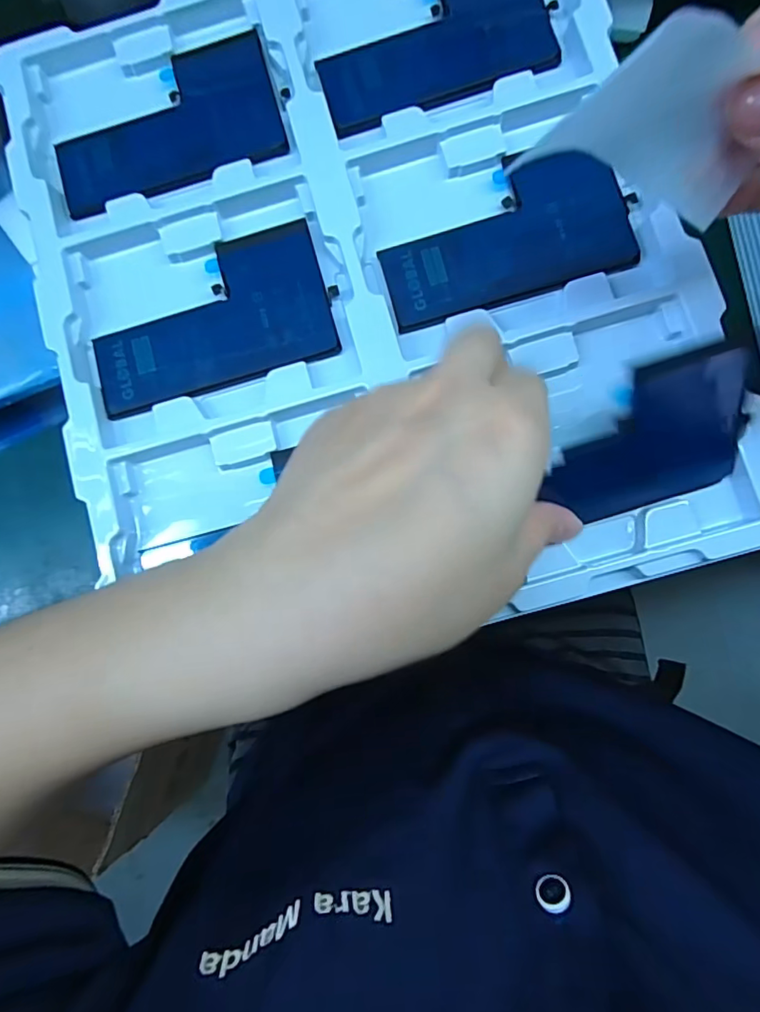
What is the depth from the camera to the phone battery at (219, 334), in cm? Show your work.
Edge pixels: (94, 355), (324, 285)
Real size parallel to the image plane: about 10.9 cm
Size in the image = sqrt((324 - 94)^2 + (355 - 285)^2) = 240 px
Focal length: about 510 px
Distance from the camera = focal length * real size / size in the image = 510 * 10.9 / 240 = 23.2 cm
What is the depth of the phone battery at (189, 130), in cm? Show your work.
Edge pixels: (57, 161), (274, 91)
Real size parallel to the image plane: about 10.8 cm
Size in the image = sqrt((274 - 57)^2 + (161 - 91)^2) = 228 px
Distance from the camera = focal length * real size / size in the image = 510 * 10.8 / 228 = 24.2 cm
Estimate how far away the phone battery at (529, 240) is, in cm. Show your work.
Edge pixels: (383, 274), (625, 202)
Real size parallel to the image plane: about 11.2 cm
Size in the image = sqrt((625 - 383)^2 + (274 - 202)^2) = 252 px
Distance from the camera = focal length * real size / size in the image = 510 * 11.2 / 252 = 22.7 cm
